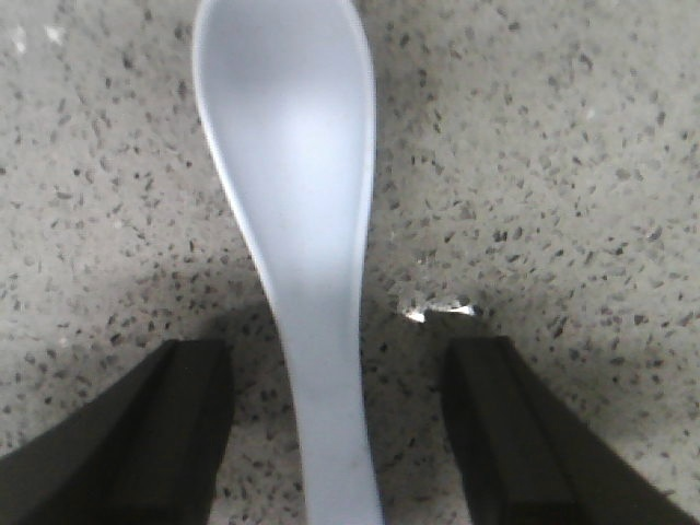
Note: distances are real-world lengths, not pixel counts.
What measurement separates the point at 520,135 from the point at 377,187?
1.45 inches

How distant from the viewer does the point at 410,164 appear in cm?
13.1

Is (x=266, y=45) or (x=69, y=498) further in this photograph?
(x=266, y=45)

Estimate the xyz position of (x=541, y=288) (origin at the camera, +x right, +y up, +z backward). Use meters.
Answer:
(0.051, -0.012, -0.133)

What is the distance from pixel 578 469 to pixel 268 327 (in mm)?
77

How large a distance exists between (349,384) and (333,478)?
0.020 meters

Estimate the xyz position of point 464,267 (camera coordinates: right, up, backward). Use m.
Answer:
(0.032, -0.007, -0.132)

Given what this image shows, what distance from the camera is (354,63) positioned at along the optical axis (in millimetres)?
119

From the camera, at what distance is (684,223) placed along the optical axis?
13.3 cm

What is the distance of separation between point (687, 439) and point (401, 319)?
7.7 cm

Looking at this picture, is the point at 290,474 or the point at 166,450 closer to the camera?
the point at 166,450

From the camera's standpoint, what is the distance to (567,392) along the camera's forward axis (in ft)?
0.436

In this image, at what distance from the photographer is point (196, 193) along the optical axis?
0.131 m

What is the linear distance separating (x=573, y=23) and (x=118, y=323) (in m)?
0.132

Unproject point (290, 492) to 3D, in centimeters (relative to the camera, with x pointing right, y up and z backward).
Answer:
(-1.1, -6.2, -13.3)

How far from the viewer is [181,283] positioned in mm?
132

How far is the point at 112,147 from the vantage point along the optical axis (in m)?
0.130

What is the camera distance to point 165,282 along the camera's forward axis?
13.1 cm

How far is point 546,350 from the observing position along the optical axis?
133 millimetres

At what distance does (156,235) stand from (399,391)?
0.230 ft
